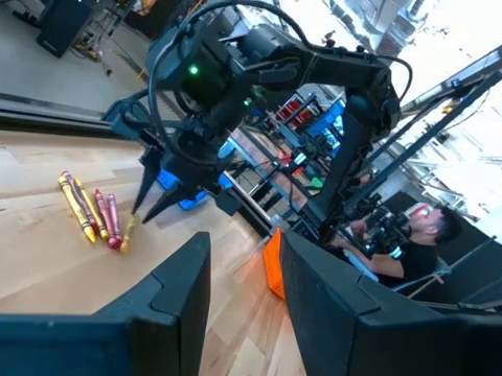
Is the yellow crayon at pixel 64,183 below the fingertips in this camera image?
No.
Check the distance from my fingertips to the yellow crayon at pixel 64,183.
0.327 metres.
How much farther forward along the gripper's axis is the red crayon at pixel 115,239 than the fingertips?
0.233 metres.
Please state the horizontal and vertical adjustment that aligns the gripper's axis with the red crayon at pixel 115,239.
0.124 metres to the left; 0.121 metres down.
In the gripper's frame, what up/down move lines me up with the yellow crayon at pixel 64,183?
0.066 metres down.
